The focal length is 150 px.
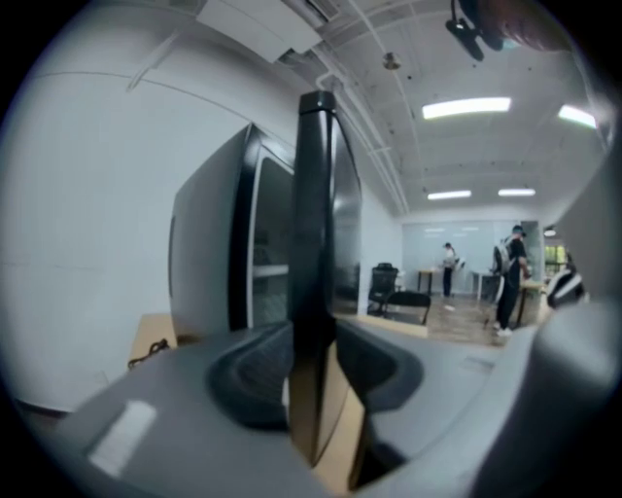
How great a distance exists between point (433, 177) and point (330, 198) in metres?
5.564

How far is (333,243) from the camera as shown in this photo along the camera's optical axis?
0.343 ft

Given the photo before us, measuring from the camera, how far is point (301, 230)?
0.102 metres

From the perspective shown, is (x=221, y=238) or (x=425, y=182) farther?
(x=425, y=182)

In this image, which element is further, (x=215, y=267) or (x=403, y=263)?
(x=403, y=263)

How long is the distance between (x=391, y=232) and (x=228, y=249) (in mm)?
4791

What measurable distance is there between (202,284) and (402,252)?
546.4 cm

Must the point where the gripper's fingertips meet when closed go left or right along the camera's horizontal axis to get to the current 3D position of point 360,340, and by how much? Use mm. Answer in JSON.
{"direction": "right", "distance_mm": 19}

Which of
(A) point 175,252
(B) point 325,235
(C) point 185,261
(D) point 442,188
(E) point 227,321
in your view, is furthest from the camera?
(D) point 442,188

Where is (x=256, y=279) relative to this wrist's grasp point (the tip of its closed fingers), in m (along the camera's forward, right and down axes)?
(0.049, -0.072, -0.019)

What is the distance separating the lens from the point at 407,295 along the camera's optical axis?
1.241 metres

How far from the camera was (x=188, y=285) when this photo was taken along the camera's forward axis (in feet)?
0.638

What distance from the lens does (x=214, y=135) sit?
28.19 inches

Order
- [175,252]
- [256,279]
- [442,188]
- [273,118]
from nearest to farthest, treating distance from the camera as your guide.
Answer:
[256,279] → [175,252] → [273,118] → [442,188]

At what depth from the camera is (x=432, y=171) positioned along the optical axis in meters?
3.234

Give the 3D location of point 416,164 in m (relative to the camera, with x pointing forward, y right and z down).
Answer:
(3.211, 2.877, -2.327)

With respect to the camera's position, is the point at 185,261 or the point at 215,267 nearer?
the point at 215,267

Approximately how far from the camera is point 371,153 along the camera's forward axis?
2.011 m

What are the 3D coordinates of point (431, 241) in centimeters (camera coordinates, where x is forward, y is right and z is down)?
(395.4, 386.6, -23.7)

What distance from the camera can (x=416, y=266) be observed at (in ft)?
13.753

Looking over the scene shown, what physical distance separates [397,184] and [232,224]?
145.81 inches

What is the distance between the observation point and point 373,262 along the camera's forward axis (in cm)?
289.8

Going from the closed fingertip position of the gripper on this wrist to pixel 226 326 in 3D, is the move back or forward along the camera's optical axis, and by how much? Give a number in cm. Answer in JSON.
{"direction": "forward", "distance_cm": 2.0}

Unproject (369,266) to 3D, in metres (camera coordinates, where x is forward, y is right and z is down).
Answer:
(2.722, 1.119, 0.331)

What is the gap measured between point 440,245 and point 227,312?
5.490 metres

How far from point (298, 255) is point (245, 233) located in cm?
7.5

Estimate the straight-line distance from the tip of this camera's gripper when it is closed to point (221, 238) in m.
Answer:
0.124
